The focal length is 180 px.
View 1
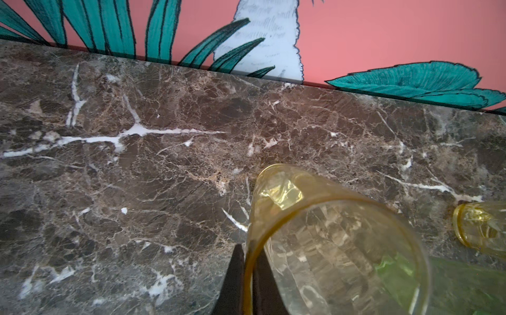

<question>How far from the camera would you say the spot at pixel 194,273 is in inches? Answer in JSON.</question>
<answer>{"result_in": 7.6}</answer>
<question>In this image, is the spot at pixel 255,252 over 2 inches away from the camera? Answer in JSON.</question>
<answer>{"result": true}</answer>
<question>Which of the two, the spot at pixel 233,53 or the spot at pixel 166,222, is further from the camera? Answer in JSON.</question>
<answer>{"result": "spot at pixel 233,53"}</answer>
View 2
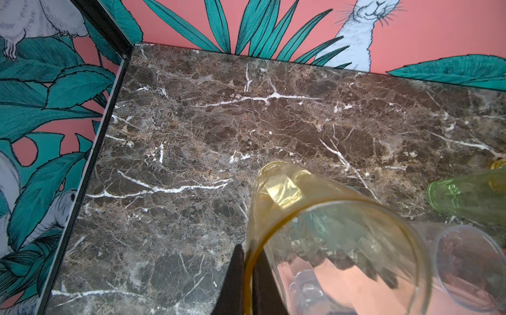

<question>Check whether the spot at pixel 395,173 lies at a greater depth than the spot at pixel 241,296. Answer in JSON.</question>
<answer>{"result": true}</answer>
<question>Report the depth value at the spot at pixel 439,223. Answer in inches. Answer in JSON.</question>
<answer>{"result_in": 13.3}</answer>
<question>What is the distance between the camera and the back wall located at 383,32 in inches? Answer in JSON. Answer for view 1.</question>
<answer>{"result_in": 7.8}</answer>
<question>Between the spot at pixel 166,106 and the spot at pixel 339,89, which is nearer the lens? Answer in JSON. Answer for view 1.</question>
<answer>{"result": "spot at pixel 166,106"}</answer>
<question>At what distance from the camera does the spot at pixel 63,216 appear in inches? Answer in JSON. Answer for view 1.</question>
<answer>{"result_in": 7.1}</answer>
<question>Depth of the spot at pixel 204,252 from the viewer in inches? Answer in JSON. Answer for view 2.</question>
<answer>{"result_in": 13.0}</answer>
